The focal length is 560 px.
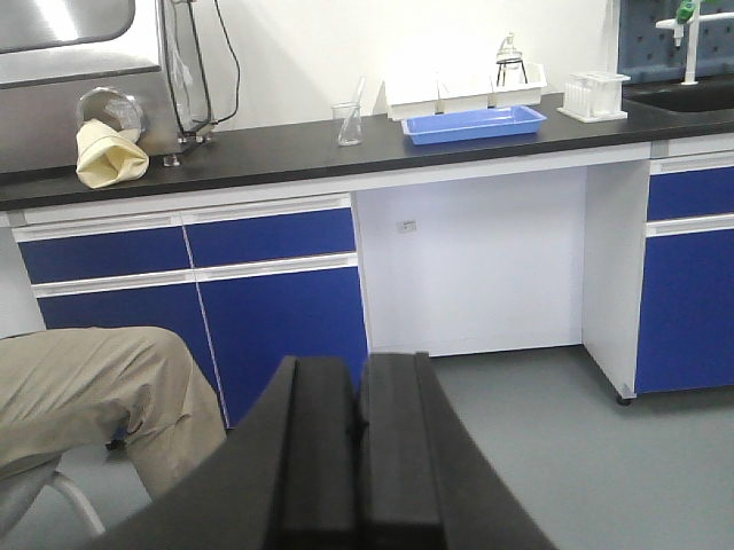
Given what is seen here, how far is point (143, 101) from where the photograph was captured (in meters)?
1.372

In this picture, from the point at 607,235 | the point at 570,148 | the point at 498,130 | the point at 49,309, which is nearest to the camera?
the point at 570,148

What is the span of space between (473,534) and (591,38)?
6.763 ft

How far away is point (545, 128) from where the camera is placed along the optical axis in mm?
1346

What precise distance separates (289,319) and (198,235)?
11.72 inches

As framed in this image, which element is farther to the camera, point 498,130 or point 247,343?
point 247,343

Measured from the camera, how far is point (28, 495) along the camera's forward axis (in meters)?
0.913

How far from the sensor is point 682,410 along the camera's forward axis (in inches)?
58.89

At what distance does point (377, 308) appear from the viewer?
1.783 m

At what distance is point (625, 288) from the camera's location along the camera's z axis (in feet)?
4.729

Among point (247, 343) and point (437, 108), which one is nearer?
point (247, 343)

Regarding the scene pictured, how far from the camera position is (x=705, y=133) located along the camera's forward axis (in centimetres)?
120.0

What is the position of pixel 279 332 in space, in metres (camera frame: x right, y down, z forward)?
(-0.184, 0.196, 1.408)

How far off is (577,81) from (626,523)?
3.413 ft

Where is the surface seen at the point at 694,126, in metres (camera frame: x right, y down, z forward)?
(0.719, -0.271, 1.197)

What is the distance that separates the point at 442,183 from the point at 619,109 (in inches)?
19.36

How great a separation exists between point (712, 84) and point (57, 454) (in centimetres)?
191.5

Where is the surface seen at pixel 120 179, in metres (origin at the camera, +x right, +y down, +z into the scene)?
(-0.534, -0.174, 1.304)

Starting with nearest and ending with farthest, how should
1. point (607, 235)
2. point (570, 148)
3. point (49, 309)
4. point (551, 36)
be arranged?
point (570, 148) < point (49, 309) < point (607, 235) < point (551, 36)

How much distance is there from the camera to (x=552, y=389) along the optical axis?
1.649 meters

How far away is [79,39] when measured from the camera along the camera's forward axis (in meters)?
1.308

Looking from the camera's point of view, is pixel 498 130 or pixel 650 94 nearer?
pixel 498 130

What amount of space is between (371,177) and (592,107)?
0.577 m
